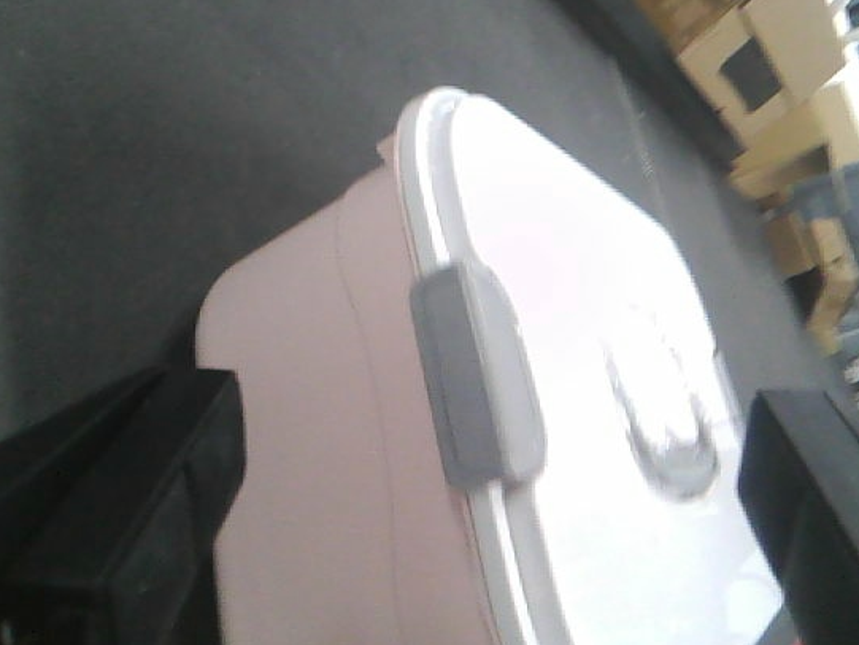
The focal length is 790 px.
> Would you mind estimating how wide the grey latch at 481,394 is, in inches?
Around 1.2 inches across.
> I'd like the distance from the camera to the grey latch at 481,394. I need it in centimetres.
Roughly 21.9 centimetres.
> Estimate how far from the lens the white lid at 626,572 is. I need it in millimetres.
Somewhere near 244 millimetres.
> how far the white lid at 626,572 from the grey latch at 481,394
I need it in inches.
Close to 3.0 inches.
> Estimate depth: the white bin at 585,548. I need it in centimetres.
Roughly 22.9 centimetres from the viewpoint.
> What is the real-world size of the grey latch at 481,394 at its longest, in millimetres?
Maybe 62 millimetres.
